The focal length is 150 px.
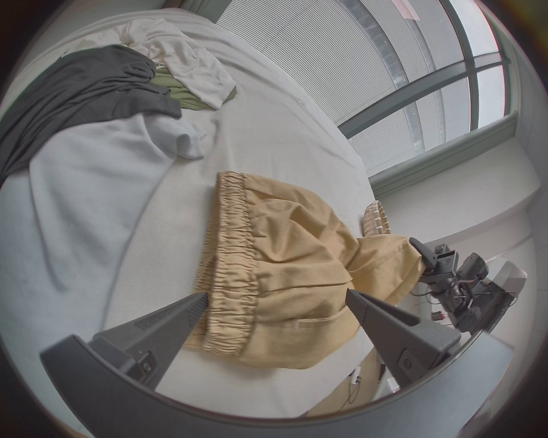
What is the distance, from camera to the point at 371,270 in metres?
0.208

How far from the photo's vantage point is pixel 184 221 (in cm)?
13.9

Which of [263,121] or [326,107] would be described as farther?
[326,107]

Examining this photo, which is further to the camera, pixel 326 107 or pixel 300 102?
pixel 326 107

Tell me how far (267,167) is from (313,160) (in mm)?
201

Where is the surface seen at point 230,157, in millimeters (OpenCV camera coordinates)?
(-63, -90, 201)

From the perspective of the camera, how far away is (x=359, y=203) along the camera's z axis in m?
0.609

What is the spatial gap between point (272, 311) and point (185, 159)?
0.185 metres

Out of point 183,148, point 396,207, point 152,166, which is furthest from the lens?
point 396,207

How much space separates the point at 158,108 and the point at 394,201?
7.257 ft

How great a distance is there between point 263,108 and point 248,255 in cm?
36.2

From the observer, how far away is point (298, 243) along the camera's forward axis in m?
0.133

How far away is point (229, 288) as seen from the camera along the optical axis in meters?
0.090

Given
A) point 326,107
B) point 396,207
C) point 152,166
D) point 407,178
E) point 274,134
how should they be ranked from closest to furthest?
point 152,166 → point 274,134 → point 326,107 → point 407,178 → point 396,207

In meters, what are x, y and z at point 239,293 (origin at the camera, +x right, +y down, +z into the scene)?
(-0.023, 0.049, 0.091)

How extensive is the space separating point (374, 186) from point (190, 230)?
198.5 cm

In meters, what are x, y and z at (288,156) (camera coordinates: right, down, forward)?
(0.032, -0.139, 0.311)

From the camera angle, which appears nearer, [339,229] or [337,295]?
[337,295]

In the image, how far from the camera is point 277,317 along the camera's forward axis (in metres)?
0.087

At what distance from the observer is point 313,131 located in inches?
19.45

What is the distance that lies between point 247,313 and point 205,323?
0.148ft

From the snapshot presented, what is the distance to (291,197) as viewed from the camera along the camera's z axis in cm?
19.9

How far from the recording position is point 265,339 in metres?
0.087
